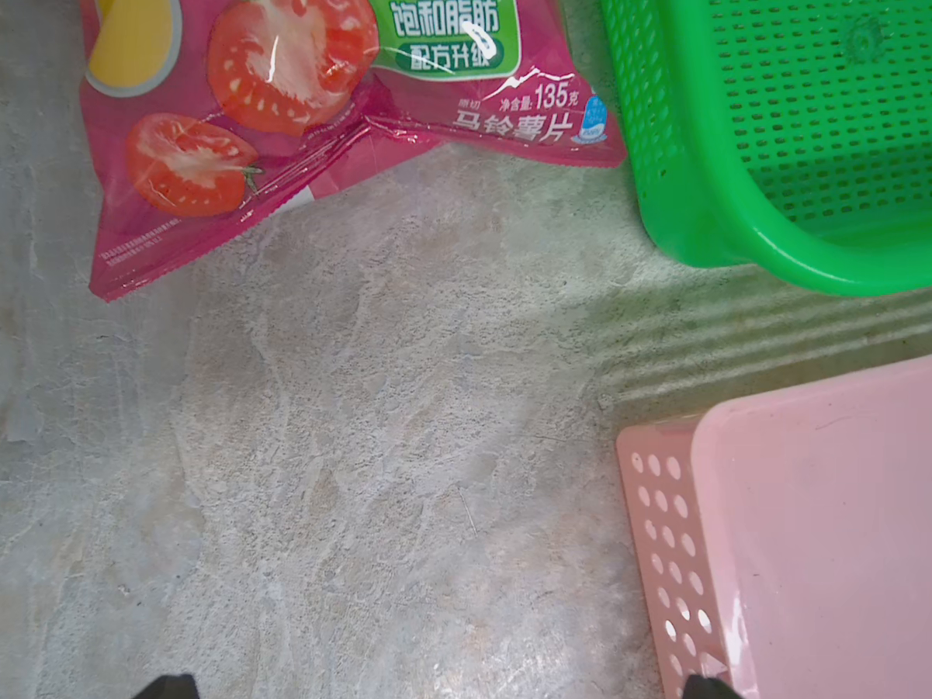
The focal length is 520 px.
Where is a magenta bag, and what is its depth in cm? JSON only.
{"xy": [299, 45], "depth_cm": 15.7}
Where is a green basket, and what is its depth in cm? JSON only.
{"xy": [914, 94], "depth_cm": 30.0}
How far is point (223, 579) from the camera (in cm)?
23.0
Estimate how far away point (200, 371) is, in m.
0.233
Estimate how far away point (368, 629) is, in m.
0.239
